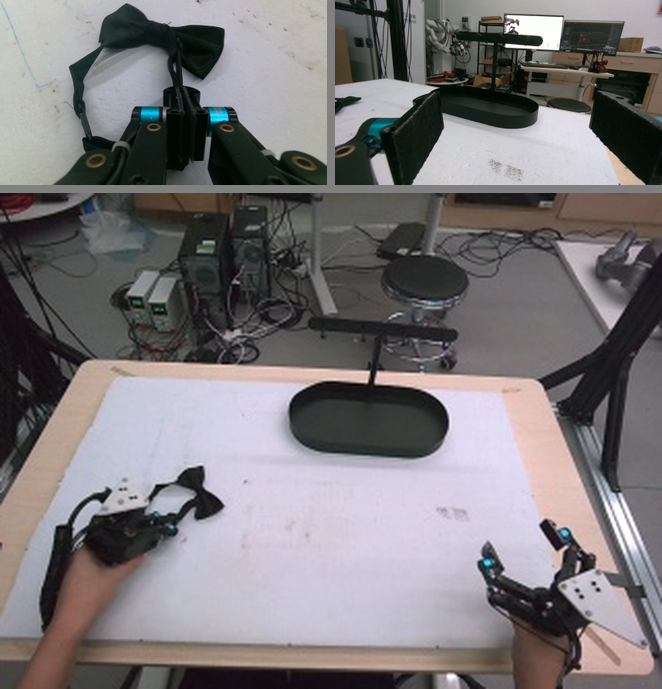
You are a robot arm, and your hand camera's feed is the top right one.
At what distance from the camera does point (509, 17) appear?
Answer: 171.8 cm
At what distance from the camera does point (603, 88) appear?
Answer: 230.4 cm
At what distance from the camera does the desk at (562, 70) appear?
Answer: 143.3 cm
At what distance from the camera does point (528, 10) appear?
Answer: 288.5 cm
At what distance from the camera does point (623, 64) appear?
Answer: 211.9 cm
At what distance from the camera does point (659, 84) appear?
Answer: 202.5 cm
